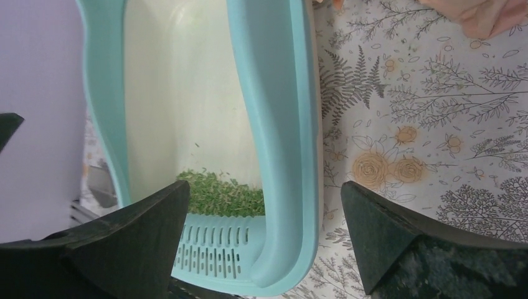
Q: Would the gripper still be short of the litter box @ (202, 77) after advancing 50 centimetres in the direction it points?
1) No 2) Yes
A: 1
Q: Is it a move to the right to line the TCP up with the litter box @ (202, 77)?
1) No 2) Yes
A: 1
